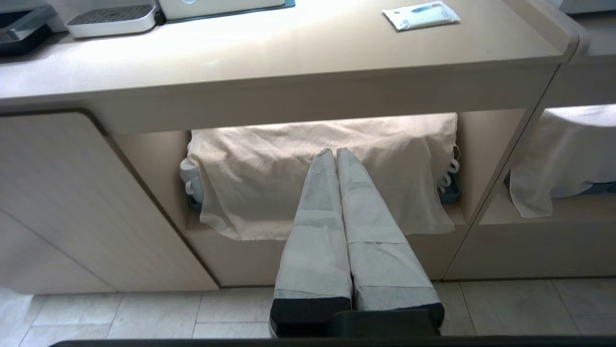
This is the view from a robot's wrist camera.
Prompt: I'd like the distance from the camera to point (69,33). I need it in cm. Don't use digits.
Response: seventy-five centimetres

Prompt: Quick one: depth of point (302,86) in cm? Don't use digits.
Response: fifty-three centimetres

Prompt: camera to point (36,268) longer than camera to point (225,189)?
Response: yep

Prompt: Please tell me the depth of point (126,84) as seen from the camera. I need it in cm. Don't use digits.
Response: fifty-five centimetres

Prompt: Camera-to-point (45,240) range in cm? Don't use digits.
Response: ninety-five centimetres

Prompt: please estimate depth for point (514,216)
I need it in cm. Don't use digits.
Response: eighty-eight centimetres

